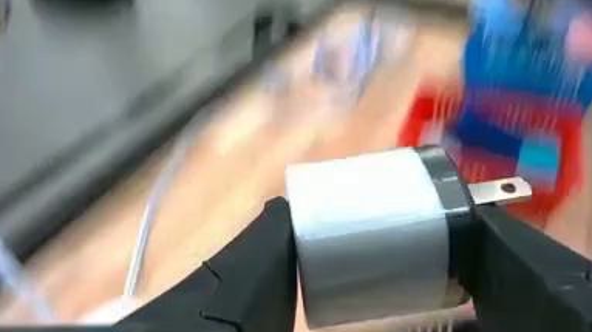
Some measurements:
Question: How far off is the white plug adapter seen at 377,235 from whoever took this picture, in inches?
Answer: 3.5 inches

Question: Length of the straight line joining the white plug adapter seen at 377,235 and pixel 538,283, in inches?
Answer: 1.1 inches

Question: Which one is more distant from the lens: pixel 285,156 or pixel 207,28?
Answer: pixel 207,28

